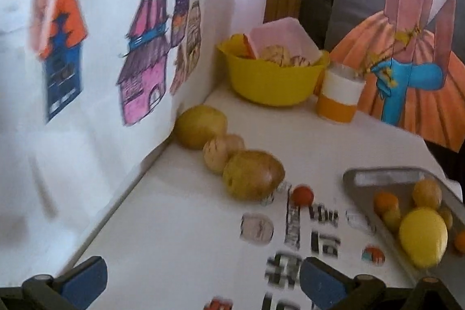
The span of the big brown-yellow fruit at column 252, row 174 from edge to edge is 5 centimetres.
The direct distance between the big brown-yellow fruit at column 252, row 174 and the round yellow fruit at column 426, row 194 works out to 25 centimetres.
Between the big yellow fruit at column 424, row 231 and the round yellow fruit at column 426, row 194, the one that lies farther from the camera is the round yellow fruit.
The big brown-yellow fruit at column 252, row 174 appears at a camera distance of 29 centimetres.
